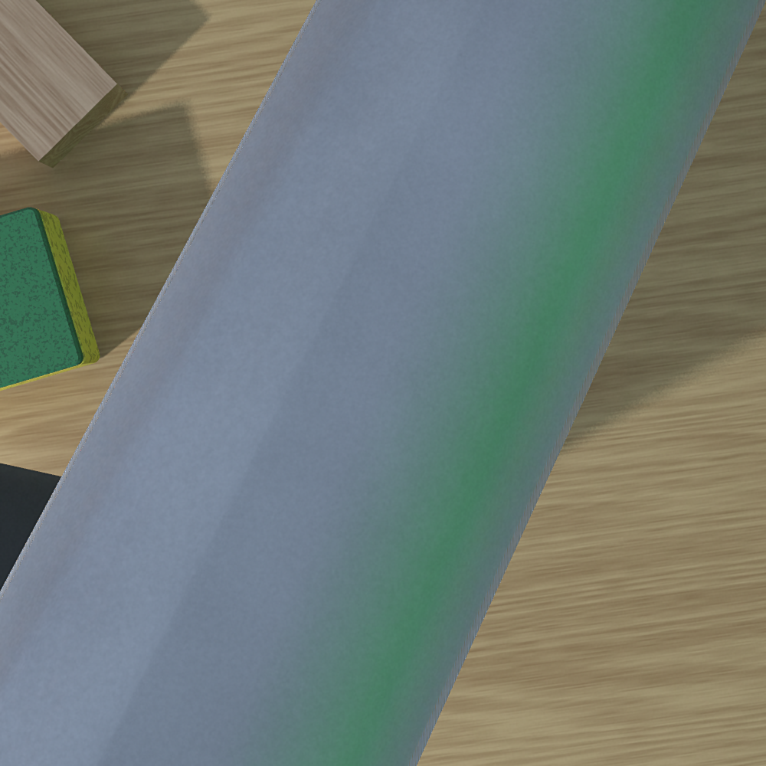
Could you estimate how far pixel (x=364, y=490) is from the camera?
19.8 centimeters
Let me know the depth of pixel (x=73, y=146).
57.4 centimeters
How much distance separates the camera from pixel (x=170, y=705)?
19.0 centimeters
Estimate how far from the lens pixel (x=592, y=438) is.
58.0 centimeters
Is pixel (x=152, y=92) nearer to the point the photo was taken from than pixel (x=216, y=387)?
No
